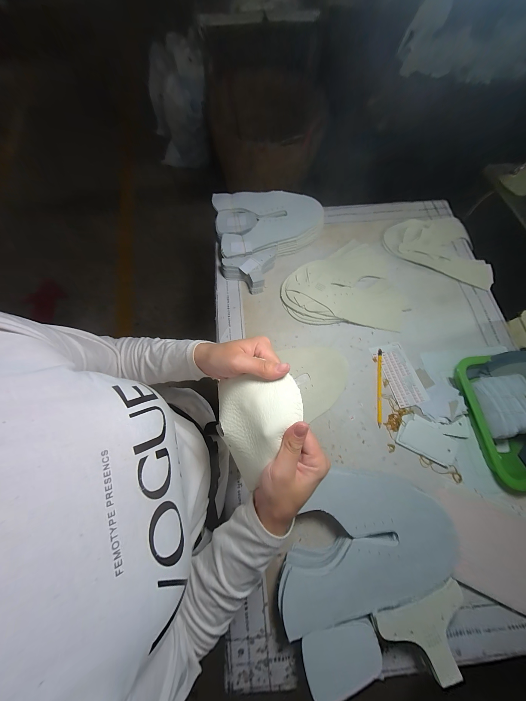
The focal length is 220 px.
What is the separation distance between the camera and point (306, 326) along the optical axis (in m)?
0.56

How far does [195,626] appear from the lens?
0.795ft

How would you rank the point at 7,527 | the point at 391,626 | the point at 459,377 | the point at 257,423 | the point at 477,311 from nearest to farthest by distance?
the point at 7,527 → the point at 257,423 → the point at 391,626 → the point at 459,377 → the point at 477,311

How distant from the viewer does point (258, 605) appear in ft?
1.26

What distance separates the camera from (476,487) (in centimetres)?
44.6

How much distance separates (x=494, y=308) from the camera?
56.8 cm

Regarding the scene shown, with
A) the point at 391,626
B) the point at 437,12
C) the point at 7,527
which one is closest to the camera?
the point at 7,527

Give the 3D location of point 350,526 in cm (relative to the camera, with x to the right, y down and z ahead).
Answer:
(14.6, 29.6, 37.5)

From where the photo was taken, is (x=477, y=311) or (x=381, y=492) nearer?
(x=381, y=492)

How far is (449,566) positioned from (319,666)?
0.24 meters

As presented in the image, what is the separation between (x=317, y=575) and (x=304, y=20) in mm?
2400

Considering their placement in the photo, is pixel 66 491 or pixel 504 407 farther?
pixel 504 407

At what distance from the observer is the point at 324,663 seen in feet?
1.02

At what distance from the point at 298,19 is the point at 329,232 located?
160.1 cm

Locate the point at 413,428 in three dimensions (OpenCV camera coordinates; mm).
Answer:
(318, 164, 470)

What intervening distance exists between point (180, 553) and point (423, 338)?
0.62 metres

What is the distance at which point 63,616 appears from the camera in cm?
12.4

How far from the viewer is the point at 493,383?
0.46 meters

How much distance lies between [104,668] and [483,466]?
0.64 m

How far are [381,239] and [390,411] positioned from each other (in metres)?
0.48

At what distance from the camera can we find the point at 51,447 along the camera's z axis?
0.15 metres

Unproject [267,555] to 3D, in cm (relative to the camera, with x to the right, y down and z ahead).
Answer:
(0.4, 20.6, 22.4)

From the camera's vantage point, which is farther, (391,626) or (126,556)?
(391,626)
